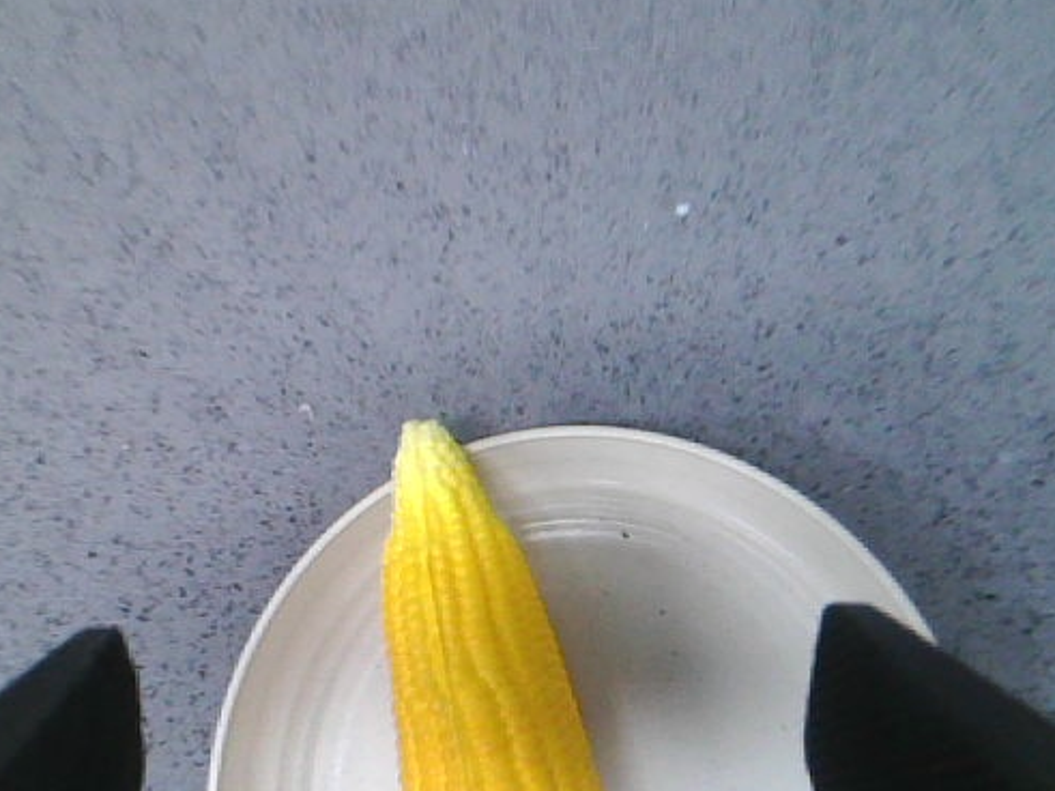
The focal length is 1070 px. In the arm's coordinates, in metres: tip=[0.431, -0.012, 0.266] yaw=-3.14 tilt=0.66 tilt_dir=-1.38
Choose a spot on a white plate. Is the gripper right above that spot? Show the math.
White plate: at (690, 572)
Spot straight below the gripper: (546, 701)
Gap right in the picture ≈ 0.038 m
Gap up in the picture ≈ 0.036 m
Picture right, in the arm's axes = (cos(yaw), sin(yaw)) = (cos(-3.14), sin(-3.14)) = (-1.000, -0.002)
Picture up, in the arm's axes = (-sin(yaw), cos(yaw)) = (0.002, -1.000)
Move = gap right × picture right + gap up × picture up = 0.038 × (-1.000, -0.002) + 0.036 × (0.002, -1.000) = (-0.038, -0.036) m
New position = tip + move = (0.431, -0.012) + (-0.038, -0.036) = (0.393, -0.048) m
Distance to move = √((-0.038)² + (-0.036)²) = 0.052 m
Lined up (within 0.02 m)? 0.052 ≥ 0.02, so no
